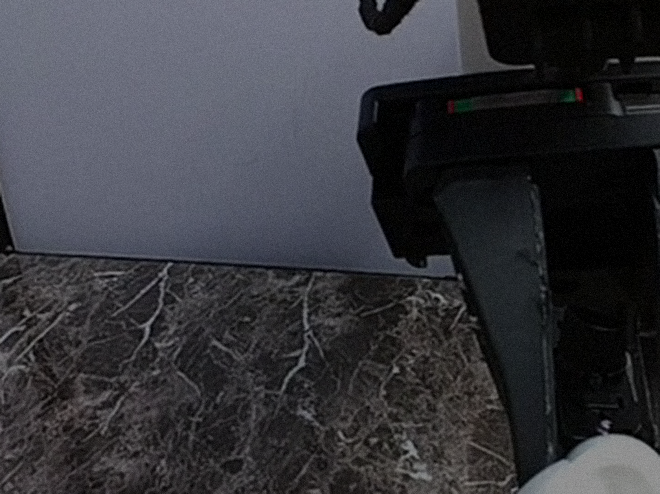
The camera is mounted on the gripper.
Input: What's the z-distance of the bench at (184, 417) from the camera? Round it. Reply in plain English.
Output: The camera sees the bench at (184, 417) at a depth of 50 cm.
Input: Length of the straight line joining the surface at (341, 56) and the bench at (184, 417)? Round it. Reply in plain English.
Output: Straight-line distance, the surface at (341, 56) to the bench at (184, 417): 40 cm.
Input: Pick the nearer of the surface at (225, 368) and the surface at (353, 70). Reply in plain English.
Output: Between the surface at (353, 70) and the surface at (225, 368), the nearer to the camera turns out to be the surface at (225, 368).
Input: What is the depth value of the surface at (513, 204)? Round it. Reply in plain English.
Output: The camera is separated from the surface at (513, 204) by 12 cm.
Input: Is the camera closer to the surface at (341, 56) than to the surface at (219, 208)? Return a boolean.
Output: true
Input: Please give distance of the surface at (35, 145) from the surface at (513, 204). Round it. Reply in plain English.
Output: The vector from the surface at (35, 145) to the surface at (513, 204) has a length of 81 cm.
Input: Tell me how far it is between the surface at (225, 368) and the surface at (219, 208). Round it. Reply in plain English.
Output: Measured point to point, the surface at (225, 368) and the surface at (219, 208) are 27 cm apart.
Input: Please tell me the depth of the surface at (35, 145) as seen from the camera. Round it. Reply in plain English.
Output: In camera coordinates, the surface at (35, 145) has a depth of 79 cm.
